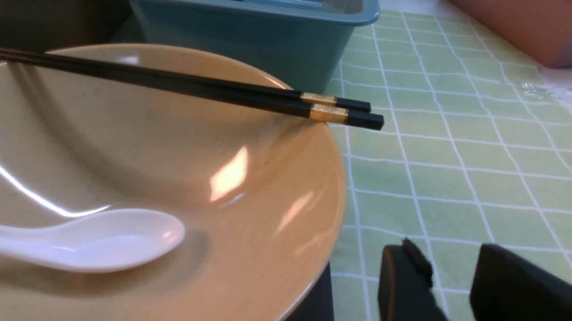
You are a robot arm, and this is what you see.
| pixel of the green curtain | Not found. |
